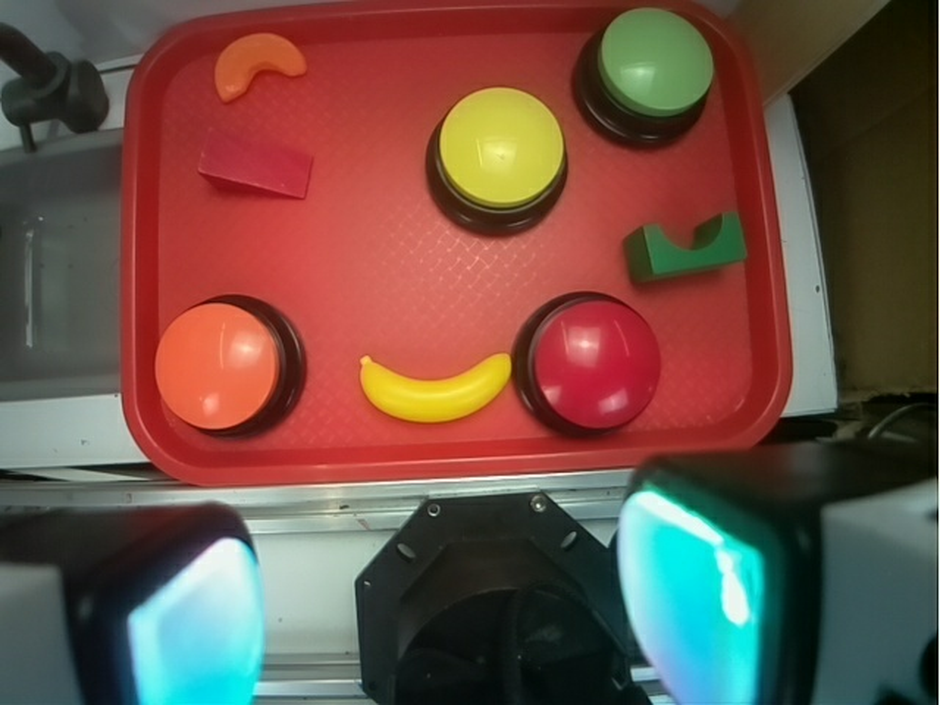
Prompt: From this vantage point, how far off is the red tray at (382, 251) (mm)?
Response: Roughly 299 millimeters.

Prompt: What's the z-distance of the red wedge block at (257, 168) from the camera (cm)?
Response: Roughly 29.2 centimeters.

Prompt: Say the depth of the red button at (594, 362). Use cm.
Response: Roughly 26.0 centimeters.

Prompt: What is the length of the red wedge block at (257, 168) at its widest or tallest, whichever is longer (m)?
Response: Roughly 0.066 meters.

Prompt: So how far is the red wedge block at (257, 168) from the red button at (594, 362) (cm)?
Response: Roughly 23.0 centimeters.

